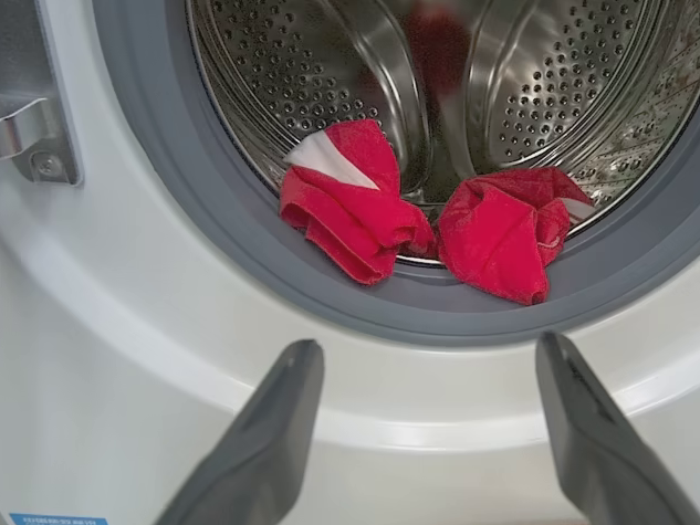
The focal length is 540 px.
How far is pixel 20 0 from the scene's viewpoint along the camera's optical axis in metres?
0.212

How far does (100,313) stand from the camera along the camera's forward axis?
28.5 centimetres

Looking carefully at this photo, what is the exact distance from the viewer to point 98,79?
9.01 inches

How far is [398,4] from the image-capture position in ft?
1.636

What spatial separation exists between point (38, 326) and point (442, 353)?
205 millimetres

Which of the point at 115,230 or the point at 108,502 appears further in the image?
the point at 108,502

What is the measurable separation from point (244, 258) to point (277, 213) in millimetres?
38

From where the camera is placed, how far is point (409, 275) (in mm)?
337

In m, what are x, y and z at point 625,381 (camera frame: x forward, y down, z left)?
(0.323, 0.077, -0.174)

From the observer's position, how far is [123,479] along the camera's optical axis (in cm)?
35.2

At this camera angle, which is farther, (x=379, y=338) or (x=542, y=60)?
(x=542, y=60)

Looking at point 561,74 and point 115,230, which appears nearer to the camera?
point 115,230

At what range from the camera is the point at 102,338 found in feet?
0.933

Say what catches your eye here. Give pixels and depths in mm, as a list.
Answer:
- grey gasket [387, 316]: 307 mm

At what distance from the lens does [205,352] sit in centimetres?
31.0

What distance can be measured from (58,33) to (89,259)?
10.2 centimetres

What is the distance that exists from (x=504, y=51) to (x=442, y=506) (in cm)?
39.4

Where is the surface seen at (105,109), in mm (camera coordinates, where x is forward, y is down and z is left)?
(236, -61, 97)
